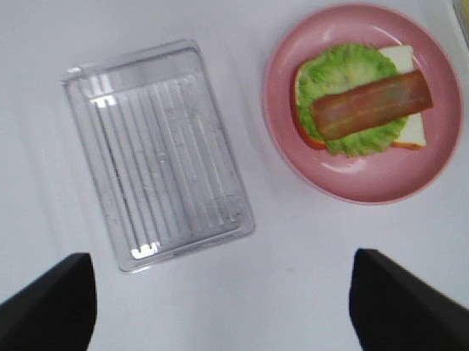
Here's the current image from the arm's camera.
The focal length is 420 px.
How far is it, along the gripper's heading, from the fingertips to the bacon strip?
About 31.9 cm
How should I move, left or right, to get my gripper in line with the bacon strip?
Right
